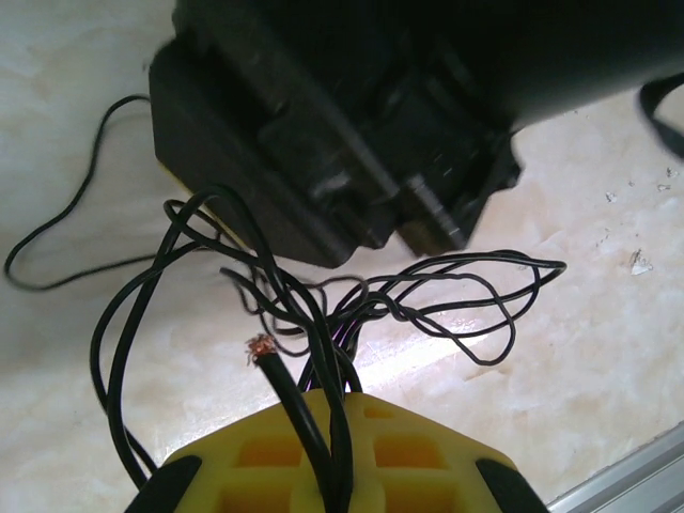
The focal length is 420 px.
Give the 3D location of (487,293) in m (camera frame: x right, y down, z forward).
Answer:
(0.075, 0.016, 0.205)

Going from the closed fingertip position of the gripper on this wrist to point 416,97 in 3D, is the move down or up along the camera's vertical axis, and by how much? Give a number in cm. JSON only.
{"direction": "up", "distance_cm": 6.2}

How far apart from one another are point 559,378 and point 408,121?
200 millimetres

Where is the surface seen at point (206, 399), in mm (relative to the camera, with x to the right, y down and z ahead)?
(-52, 56, 169)

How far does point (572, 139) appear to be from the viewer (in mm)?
216

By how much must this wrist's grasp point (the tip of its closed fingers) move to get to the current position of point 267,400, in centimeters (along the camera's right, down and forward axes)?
(-2.9, 2.5, 8.3)

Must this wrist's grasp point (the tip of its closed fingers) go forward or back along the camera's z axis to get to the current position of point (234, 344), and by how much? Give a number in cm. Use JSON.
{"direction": "forward", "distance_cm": 7.8}

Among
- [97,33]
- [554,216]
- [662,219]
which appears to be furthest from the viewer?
[662,219]

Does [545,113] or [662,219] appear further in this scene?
[662,219]

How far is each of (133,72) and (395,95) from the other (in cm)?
13.0

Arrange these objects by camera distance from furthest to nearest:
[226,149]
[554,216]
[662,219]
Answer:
[662,219] > [554,216] > [226,149]

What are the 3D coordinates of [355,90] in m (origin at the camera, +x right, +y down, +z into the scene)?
(0.003, -0.027, 0.067)

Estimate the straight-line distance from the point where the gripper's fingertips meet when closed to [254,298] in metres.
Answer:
0.09

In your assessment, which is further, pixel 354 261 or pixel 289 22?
pixel 354 261

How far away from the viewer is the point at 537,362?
215 millimetres

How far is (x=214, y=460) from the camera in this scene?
64 millimetres

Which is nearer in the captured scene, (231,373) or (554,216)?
(231,373)

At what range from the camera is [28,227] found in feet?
0.49

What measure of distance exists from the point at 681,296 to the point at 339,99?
272 mm

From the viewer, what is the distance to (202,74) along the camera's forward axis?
8.0cm

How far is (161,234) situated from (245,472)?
0.12 meters

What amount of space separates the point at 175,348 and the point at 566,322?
19.2cm

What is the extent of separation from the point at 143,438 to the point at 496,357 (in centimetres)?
16.2

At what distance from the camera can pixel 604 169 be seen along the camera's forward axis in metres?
0.22

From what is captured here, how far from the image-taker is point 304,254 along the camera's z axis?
0.10 m

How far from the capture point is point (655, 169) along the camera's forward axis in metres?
0.23

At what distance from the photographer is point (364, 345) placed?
187 millimetres
